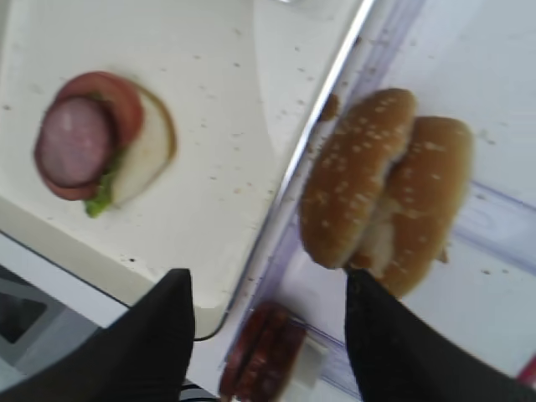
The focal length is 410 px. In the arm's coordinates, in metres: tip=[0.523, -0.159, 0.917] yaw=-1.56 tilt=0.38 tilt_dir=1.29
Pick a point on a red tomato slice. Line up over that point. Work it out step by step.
Red tomato slice: at (115, 91)
Going straight down, the gripper lands at: (317, 233)
Error right in the image ≈ -0.144 m
Error up in the image ≈ 0.052 m
Image right, in the arm's axes = (cos(yaw), sin(yaw)) = (cos(-1.56), sin(-1.56)) = (0.011, -1.000)
Image up, in the arm's axes = (-sin(yaw), cos(yaw)) = (1.000, 0.011)
Move = error right · image right + error up · image up = -0.144 · (0.011, -1.000) + 0.052 · (1.000, 0.011) = (0.050, 0.145) m
New position = tip + move = (0.523, -0.159) + (0.050, 0.145) = (0.573, -0.014) m
Distance to move = √(0.050² + 0.145²) = 0.153 m
Already lined up (within 0.02 m)? 0.153 ≥ 0.02, so no
